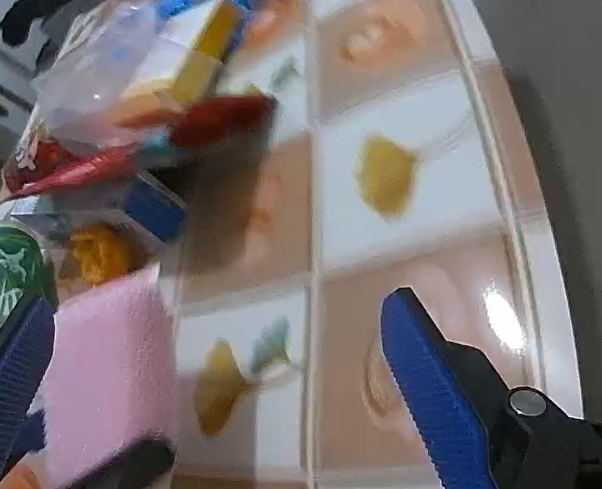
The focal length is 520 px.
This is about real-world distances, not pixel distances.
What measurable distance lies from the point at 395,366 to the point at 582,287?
59.9cm

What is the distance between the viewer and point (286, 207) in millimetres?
299

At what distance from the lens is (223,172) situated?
1.133 ft

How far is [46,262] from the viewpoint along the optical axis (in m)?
0.43

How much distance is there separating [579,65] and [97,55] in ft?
2.35

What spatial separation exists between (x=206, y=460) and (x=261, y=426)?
3.9 cm

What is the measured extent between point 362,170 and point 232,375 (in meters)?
0.13

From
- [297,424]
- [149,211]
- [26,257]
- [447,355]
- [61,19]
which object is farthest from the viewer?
[61,19]

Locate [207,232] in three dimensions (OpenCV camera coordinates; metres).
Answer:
(-0.060, -0.007, 0.330)

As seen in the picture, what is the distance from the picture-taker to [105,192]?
331 mm

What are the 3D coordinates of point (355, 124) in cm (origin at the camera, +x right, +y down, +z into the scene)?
(3.3, -6.9, 29.3)

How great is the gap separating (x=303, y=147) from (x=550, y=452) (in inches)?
10.32

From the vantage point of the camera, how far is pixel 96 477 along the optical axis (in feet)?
0.52

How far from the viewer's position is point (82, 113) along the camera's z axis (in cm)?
40.3

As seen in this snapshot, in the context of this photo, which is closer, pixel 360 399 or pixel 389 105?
pixel 360 399

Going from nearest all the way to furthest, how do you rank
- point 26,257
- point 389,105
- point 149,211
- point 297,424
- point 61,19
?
point 297,424 → point 389,105 → point 149,211 → point 26,257 → point 61,19

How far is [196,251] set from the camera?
1.077 ft

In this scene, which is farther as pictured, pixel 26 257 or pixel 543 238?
pixel 26 257

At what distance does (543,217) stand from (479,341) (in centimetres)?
5.9

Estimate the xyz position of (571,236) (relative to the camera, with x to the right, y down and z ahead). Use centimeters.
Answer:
(36.9, 0.1, 63.5)

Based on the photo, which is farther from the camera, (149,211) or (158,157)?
(149,211)

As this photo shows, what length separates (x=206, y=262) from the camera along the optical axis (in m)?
0.32

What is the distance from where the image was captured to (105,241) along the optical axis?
333 mm
